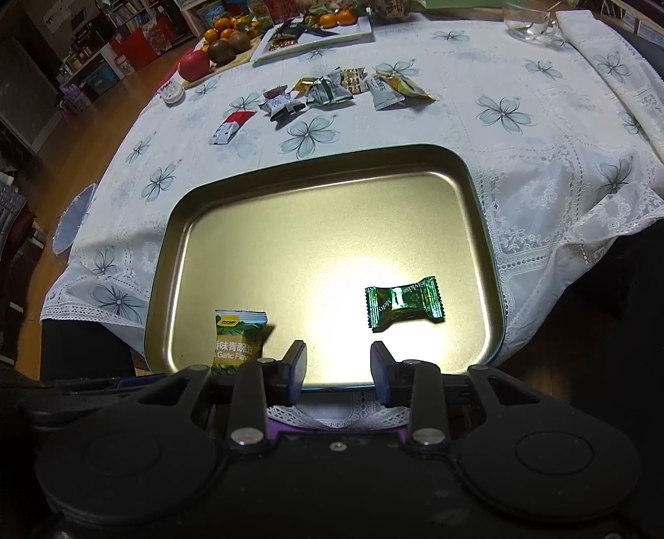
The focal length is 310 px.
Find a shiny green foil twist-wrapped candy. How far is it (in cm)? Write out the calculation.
Location: (418, 300)
Edge pixels: (367, 310), (440, 298)
Apparent span = √((440 - 367)² + (310 - 298)²) = 74 px
True span ≈ 5.6 cm
Distance = focal length · true span / apparent span = 310 · 5.6 / 74 = 23.5 cm
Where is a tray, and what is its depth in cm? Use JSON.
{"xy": [291, 242], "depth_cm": 29.0}
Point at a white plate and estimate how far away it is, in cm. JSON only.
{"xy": [351, 32], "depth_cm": 48.8}
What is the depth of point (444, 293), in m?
0.235
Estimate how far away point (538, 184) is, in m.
0.261
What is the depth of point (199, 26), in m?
1.768
